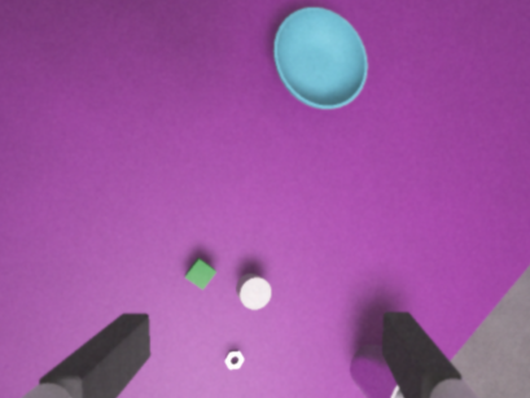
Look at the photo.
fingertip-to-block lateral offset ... left 8.4 cm
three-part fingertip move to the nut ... left 5.6 cm, then down 14.0 cm, then forward 22.9 cm
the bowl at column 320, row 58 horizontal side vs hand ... right
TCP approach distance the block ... 21.3 cm
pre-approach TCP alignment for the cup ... right 9.4 cm, then down 15.3 cm
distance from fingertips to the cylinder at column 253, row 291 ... 22.9 cm
